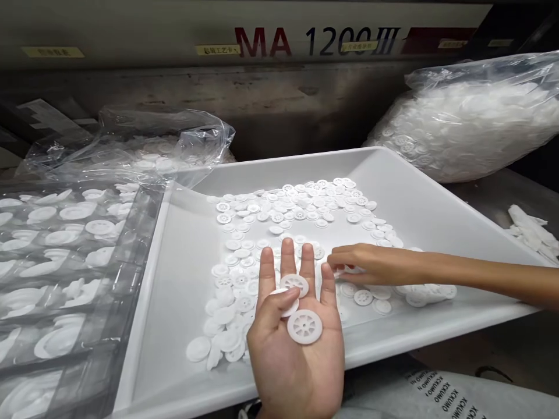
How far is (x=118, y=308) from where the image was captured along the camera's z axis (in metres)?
0.209

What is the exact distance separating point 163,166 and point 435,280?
47.5 centimetres

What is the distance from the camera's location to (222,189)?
43.2cm

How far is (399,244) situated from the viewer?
0.334 m

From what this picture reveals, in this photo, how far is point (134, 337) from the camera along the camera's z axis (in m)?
0.194

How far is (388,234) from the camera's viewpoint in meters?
0.349

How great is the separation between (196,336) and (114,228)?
0.703 ft

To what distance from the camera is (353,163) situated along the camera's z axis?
0.430 m

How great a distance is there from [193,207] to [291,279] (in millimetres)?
272

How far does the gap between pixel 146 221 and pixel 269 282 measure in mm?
231

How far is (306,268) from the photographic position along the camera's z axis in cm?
18.4

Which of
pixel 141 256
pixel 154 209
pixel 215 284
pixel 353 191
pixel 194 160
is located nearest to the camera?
pixel 141 256

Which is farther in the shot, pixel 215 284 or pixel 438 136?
pixel 438 136

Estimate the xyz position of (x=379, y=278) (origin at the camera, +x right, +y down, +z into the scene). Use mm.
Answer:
(122, 112, 223)

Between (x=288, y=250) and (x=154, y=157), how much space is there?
35.0cm

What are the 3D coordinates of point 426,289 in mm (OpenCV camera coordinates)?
(224, 162, 275)

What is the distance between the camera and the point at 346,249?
0.256m

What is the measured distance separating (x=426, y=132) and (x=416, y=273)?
13.59 inches

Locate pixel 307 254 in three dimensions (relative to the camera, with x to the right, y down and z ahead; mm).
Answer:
(28, 59, 186)

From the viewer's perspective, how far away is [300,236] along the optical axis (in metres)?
0.358

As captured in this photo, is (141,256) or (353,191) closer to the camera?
(141,256)

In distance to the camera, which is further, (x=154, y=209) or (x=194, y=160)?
(x=194, y=160)

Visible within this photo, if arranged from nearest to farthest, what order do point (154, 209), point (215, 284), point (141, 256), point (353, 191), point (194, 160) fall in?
point (141, 256), point (215, 284), point (154, 209), point (194, 160), point (353, 191)
